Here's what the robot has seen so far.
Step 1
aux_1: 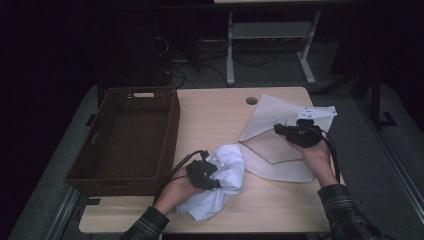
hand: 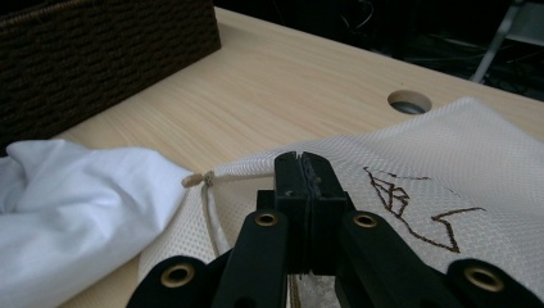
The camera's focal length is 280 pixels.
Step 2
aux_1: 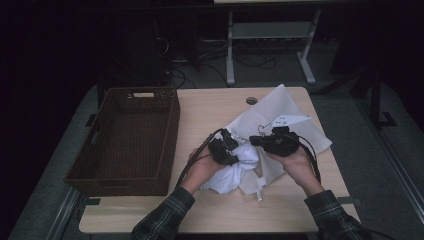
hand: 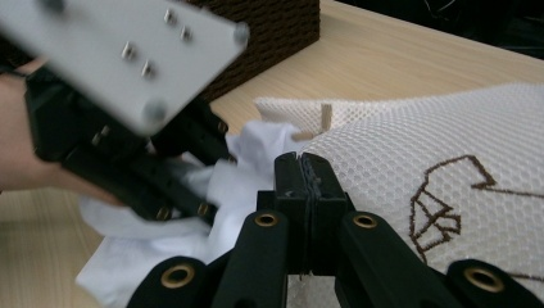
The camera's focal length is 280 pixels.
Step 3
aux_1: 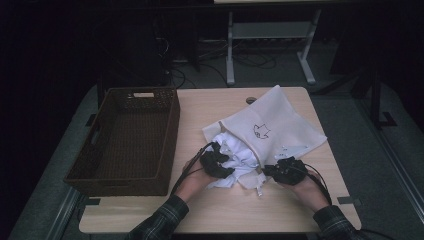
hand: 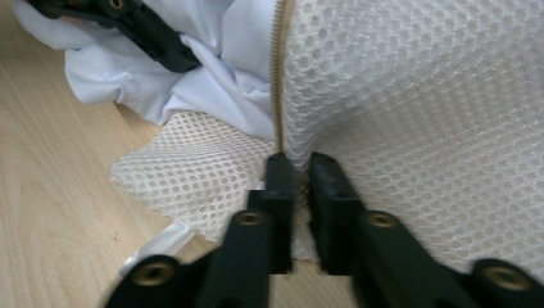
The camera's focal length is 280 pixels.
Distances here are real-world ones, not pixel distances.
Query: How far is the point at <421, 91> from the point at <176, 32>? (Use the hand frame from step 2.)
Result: About 310mm.
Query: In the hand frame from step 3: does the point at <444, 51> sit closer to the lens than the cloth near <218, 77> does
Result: Yep.
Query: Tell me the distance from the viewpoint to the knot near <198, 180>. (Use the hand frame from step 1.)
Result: About 216mm.
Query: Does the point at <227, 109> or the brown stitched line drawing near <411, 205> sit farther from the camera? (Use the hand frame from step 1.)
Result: The point at <227, 109>.
